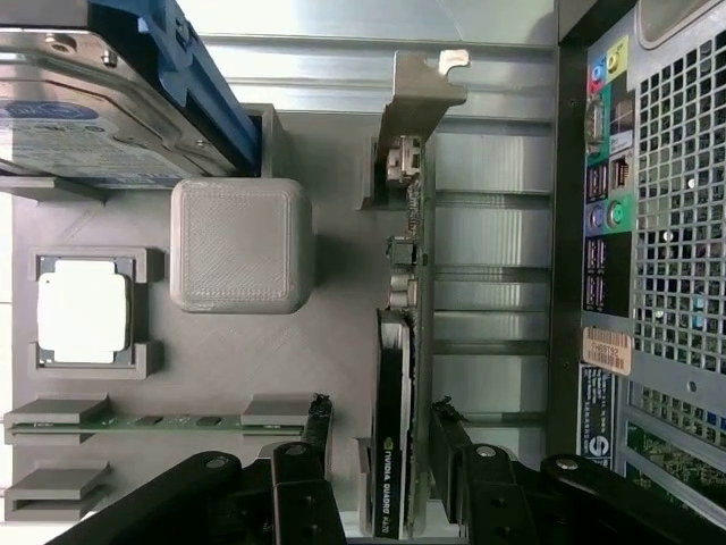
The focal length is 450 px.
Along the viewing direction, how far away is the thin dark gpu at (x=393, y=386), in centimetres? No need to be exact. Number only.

16

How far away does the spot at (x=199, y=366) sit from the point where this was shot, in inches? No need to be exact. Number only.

9

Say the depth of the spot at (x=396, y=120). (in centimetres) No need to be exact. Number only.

13

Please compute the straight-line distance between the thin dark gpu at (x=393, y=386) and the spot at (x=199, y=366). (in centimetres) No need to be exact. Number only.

12

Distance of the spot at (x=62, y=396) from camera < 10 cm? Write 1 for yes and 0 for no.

0

